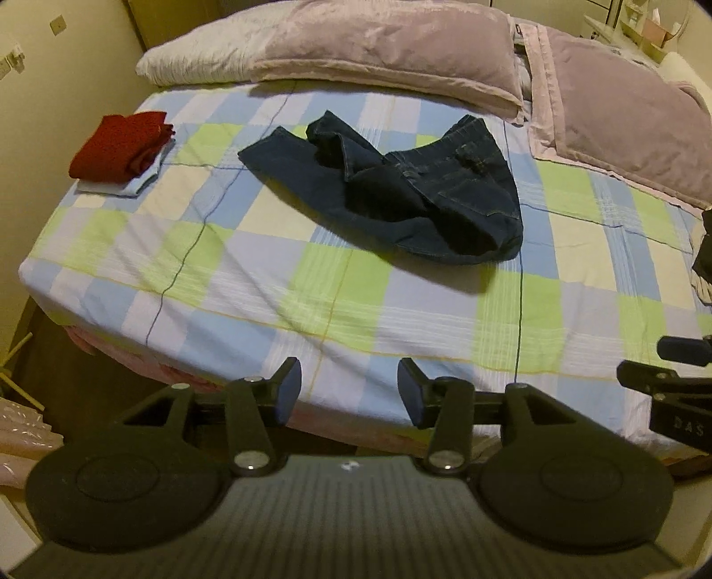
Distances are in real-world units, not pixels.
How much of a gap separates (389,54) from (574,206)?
56.2 cm

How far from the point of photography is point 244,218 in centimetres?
58.0

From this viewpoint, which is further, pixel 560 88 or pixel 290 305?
pixel 560 88

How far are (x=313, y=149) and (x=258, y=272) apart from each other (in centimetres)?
31.1

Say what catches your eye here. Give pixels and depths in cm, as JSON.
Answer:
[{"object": "checked bed sheet", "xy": [222, 276], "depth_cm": 51.7}]

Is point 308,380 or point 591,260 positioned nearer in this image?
point 308,380

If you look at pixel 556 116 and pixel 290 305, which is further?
pixel 556 116

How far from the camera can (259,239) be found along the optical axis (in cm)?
55.5

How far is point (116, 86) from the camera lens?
132.4cm

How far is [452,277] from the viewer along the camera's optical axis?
1.633ft

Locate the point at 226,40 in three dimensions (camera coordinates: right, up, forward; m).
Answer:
(-0.400, 0.778, 0.769)

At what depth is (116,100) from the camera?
1377 mm

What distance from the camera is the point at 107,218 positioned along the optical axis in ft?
1.937

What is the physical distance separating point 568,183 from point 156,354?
2.898ft

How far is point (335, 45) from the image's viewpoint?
0.677 metres

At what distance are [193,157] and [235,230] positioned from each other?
0.290 metres

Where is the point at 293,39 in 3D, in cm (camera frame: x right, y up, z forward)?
(-16.0, 64.9, 67.5)

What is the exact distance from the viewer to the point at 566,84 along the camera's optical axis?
1.976 feet
